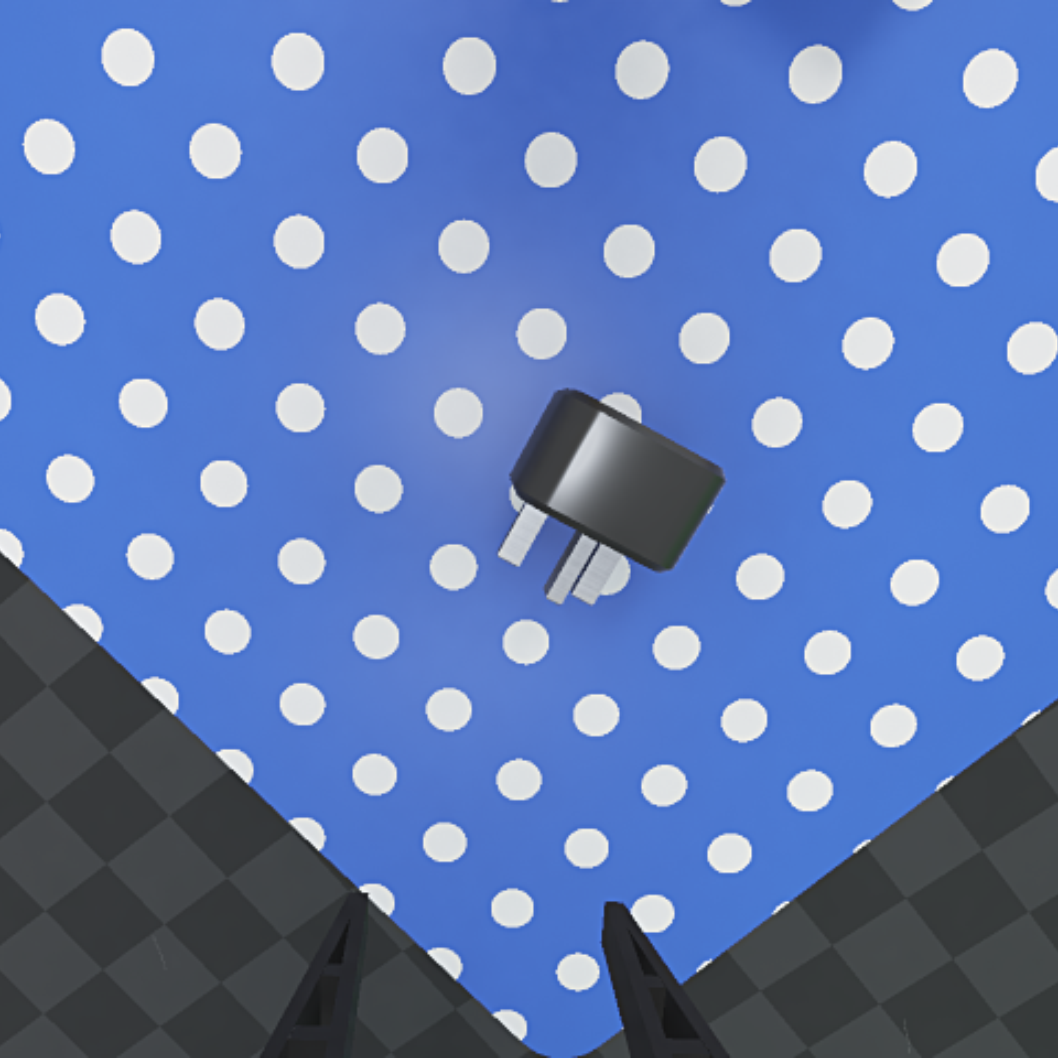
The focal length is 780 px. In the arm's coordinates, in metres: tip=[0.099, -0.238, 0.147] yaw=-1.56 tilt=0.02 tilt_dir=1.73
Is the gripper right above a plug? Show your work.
Plug: at (607, 494)
Spot straight below the gripper: (476, 683)
Offset right in the image: about 0.026 m
Offset up in the image: about 0.060 m
Image right, in the arm's axes = (cos(yaw), sin(yaw)) = (cos(-1.56), sin(-1.56)) = (0.011, -1.000)
Image up, in the arm's axes = (-sin(yaw), cos(yaw)) = (1.000, 0.011)
Move = offset right * image right + offset up * image up = 0.026 * (0.011, -1.000) + 0.060 * (1.000, 0.011) = (0.060, -0.025) m
Goal = tip + move = (0.099, -0.238) + (0.060, -0.025) = (0.159, -0.263) m
Length of the move = sqrt(0.060^2 + (-0.025)^2) = 0.065 m
Lined up (within 0.02 m)? 0.065 >= 0.02, so no
